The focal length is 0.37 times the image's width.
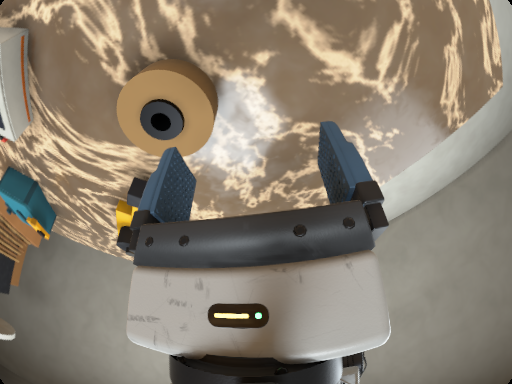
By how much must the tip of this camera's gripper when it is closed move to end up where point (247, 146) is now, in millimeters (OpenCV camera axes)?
(-7, -32, 114)

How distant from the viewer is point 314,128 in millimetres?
220

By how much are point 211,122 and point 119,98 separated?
0.098m

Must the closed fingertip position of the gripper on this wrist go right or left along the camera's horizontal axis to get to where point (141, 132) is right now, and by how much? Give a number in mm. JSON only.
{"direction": "left", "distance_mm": 118}

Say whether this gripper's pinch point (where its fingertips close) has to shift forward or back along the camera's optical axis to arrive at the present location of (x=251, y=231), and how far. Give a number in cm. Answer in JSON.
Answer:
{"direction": "back", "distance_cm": 6.3}

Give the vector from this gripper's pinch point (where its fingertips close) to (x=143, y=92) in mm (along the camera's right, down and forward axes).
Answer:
(-98, -64, 7)

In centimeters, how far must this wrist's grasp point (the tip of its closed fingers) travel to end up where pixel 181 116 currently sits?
8.5

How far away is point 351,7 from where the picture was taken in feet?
0.325

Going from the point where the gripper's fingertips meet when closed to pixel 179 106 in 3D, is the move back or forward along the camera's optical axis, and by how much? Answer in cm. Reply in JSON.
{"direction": "forward", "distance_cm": 2.5}

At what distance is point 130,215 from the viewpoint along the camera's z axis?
32.8 cm

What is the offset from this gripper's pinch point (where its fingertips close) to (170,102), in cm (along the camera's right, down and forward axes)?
(-7.4, -5.5, 2.0)

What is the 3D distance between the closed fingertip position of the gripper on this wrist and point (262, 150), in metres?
0.124

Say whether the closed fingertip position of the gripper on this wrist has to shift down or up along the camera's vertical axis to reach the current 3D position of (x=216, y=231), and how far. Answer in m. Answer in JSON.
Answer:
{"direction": "down", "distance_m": 0.041}

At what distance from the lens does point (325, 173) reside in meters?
0.117

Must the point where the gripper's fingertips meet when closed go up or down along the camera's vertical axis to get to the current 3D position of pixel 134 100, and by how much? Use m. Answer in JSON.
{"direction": "up", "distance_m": 0.060}

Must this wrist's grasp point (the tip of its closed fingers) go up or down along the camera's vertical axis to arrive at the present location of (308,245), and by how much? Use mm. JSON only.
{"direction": "down", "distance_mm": 44}

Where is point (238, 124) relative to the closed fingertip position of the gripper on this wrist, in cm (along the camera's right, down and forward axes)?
(-1.6, -5.3, 8.6)

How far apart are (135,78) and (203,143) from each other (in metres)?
0.098

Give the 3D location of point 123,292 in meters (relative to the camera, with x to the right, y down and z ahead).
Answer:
(-2.040, 1.547, 2.156)

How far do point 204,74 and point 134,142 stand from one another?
10.7 centimetres
